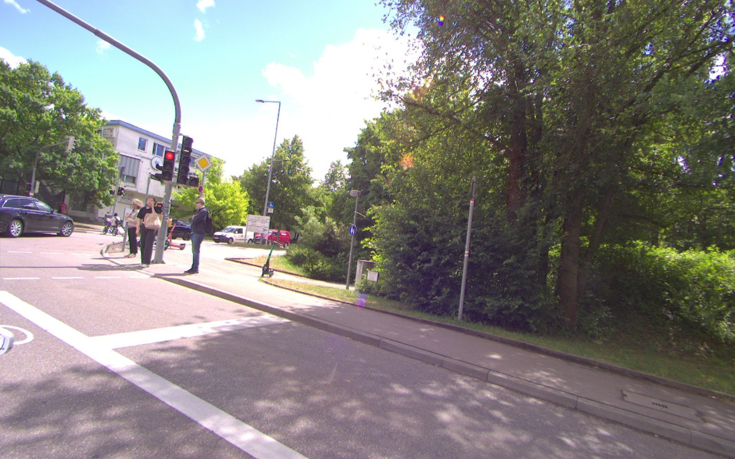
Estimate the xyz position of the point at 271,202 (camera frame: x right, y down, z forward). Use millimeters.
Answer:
(-6823, -2517, 26549)

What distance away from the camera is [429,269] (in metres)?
8.67

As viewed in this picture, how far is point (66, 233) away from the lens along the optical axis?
1605 centimetres

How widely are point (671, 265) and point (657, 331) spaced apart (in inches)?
107

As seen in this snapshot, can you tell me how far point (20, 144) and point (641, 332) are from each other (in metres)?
43.9

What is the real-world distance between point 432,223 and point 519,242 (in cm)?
200

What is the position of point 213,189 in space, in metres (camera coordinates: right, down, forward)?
(-18.61, -5.72, 45.07)

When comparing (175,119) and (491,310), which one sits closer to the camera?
(491,310)

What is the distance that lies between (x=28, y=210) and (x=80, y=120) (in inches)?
928

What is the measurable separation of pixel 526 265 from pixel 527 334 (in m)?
1.48

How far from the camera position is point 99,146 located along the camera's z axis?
35.1 metres

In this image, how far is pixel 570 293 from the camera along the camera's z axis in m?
9.08

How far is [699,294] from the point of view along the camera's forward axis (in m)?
10.3

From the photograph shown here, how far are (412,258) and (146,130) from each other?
42.9m

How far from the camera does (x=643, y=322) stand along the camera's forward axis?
32.7 feet

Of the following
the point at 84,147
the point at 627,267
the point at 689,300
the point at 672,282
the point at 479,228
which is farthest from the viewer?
the point at 84,147

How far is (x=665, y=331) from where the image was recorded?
9.48 meters

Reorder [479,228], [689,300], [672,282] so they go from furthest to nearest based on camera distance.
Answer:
[672,282] → [689,300] → [479,228]

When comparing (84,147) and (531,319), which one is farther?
(84,147)

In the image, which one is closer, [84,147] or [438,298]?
[438,298]

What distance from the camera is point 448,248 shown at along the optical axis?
8.63 metres

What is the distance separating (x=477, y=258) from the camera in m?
8.39

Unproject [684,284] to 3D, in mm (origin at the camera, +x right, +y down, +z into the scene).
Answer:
(8646, 1175, 10358)
